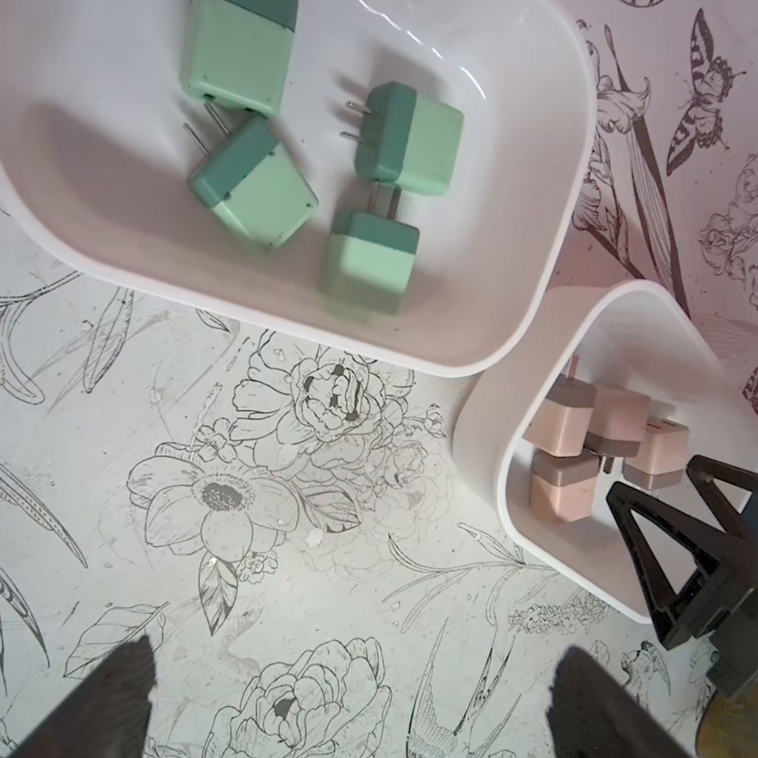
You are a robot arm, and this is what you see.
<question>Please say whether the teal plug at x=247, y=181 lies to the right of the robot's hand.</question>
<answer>no</answer>
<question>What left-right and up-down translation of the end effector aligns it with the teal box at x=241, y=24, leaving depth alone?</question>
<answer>The planar move that aligns the end effector with the teal box at x=241, y=24 is 4.6 cm to the left and 11.1 cm up.</answer>
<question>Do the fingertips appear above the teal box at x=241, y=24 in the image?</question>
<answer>No.</answer>
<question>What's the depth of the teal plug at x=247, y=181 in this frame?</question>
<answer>The distance between the lens and the teal plug at x=247, y=181 is 23.3 cm.</answer>
